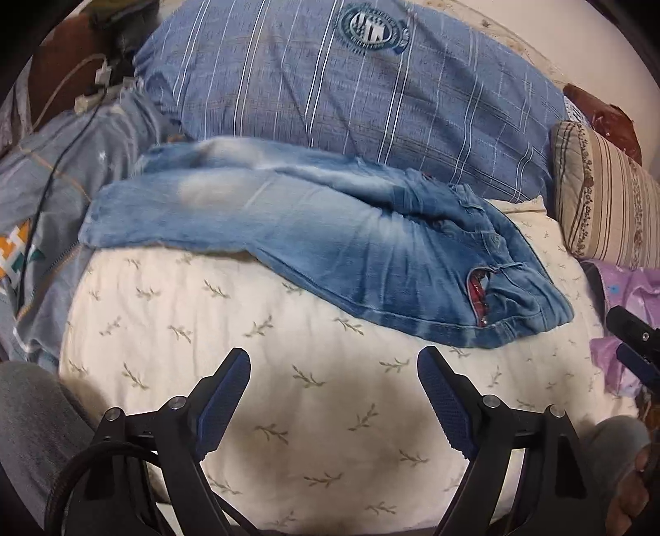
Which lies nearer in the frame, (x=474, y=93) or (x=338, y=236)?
(x=338, y=236)

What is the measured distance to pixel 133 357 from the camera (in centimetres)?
17.6

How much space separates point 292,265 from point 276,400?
13.6 cm

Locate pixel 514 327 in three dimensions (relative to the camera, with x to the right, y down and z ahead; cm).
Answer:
(22.1, 6.2, 24.9)

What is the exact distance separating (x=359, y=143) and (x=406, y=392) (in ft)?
1.588

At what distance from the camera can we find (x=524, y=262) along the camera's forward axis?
31.8 centimetres

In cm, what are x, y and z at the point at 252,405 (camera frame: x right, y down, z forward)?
(-6.4, 10.3, 17.8)

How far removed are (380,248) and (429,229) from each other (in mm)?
104

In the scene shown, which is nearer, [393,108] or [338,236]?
[338,236]

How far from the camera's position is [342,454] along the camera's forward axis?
0.165 m

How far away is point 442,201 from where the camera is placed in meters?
0.367

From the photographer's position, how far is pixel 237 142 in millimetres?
401

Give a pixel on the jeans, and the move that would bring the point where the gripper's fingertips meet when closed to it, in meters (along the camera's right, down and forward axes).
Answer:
(288, 231), offset (-0.051, -0.087, 0.162)

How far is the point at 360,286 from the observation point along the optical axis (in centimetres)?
26.9

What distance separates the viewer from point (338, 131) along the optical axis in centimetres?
48.0

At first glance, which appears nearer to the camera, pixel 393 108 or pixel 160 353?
pixel 160 353

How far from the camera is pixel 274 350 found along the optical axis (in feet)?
0.692

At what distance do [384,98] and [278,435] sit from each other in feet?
1.923
